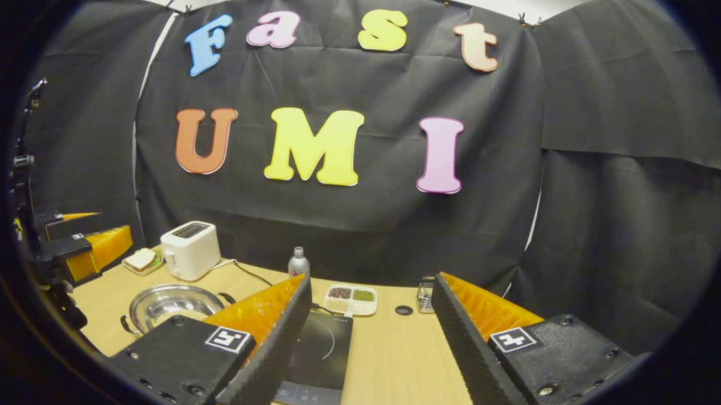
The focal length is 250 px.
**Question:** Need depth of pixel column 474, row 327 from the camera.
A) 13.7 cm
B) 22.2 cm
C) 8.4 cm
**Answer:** C

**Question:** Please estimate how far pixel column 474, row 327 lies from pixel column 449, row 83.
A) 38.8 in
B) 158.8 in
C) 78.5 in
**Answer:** A

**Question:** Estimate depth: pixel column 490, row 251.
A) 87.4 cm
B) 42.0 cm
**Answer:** A

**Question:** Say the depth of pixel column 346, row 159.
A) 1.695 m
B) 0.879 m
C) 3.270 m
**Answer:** B

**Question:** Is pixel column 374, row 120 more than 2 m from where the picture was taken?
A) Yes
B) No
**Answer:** B

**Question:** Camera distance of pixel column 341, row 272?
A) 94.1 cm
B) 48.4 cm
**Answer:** A

